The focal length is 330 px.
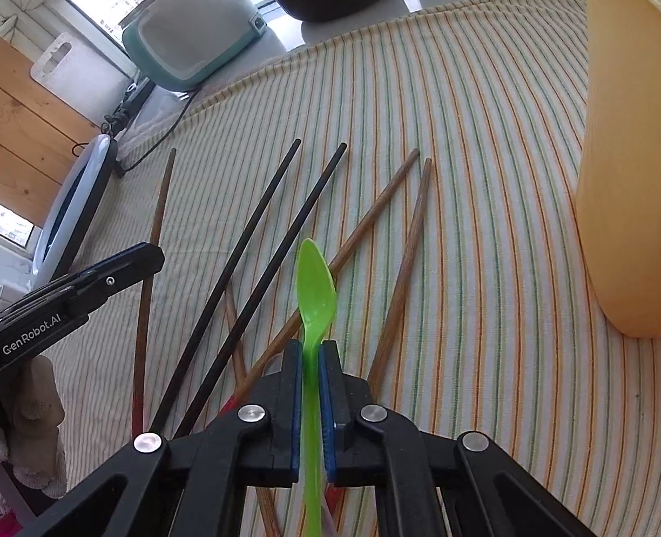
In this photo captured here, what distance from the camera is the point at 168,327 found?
0.718 feet

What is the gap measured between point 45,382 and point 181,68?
1.281 ft

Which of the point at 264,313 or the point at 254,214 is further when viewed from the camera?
the point at 254,214

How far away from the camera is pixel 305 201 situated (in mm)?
203

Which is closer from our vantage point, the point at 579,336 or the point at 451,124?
the point at 579,336

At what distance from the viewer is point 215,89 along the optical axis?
34.5cm

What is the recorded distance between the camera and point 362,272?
17.4cm

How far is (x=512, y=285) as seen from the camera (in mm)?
139

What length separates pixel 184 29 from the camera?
1.002ft

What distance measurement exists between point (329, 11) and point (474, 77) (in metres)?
0.219

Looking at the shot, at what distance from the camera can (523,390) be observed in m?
0.120

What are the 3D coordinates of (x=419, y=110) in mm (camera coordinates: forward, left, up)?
(200, -62, 105)

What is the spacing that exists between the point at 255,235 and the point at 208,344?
7.8 cm

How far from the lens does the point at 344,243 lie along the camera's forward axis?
0.611ft

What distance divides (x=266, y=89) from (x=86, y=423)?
1.205 feet

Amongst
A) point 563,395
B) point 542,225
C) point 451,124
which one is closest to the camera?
point 563,395

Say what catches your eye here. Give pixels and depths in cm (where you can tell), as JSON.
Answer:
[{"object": "green plastic spoon", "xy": [315, 289], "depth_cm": 13.6}, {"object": "smooth orange cup", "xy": [646, 156]}]

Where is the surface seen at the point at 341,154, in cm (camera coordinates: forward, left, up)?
(20.9, -0.8, 7.5)
